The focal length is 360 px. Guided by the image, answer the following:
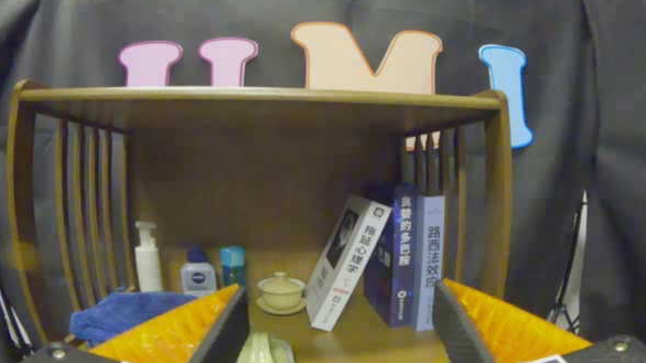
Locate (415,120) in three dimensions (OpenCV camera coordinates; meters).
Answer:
(0.125, -0.093, 0.472)

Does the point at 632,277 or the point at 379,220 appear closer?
the point at 379,220

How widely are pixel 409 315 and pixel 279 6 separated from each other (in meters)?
0.75

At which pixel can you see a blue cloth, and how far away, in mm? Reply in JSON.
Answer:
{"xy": [126, 313], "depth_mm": 418}

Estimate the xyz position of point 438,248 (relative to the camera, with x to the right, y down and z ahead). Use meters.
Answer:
(0.164, 0.114, 0.495)

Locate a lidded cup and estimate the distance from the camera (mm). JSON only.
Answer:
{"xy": [281, 291], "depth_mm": 566}

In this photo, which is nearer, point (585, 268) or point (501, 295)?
point (501, 295)

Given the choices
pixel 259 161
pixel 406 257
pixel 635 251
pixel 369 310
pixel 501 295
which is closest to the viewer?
pixel 501 295

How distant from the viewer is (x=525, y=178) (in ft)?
2.75

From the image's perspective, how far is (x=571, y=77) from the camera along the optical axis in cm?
84.7

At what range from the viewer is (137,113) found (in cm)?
40.7

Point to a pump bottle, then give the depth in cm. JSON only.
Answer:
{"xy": [148, 258], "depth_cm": 56.8}

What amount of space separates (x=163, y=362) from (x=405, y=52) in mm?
818

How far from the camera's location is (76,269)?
423mm

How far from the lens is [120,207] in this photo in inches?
23.59

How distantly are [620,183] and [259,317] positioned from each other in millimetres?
1034

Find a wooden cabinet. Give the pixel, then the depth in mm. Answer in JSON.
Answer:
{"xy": [246, 181], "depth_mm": 666}

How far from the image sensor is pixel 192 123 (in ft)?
1.72

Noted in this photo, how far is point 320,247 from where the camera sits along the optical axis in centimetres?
69.0

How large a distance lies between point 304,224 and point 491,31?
74.4cm

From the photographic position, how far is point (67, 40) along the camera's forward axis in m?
0.62
